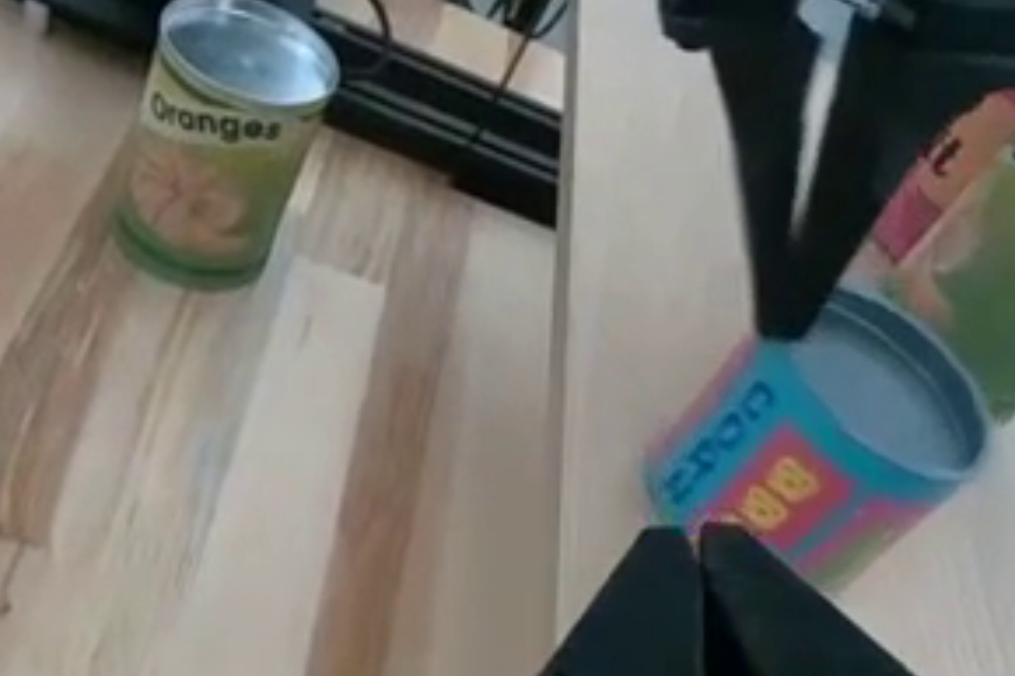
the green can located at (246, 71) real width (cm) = 6
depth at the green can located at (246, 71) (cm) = 42
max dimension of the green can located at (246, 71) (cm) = 12
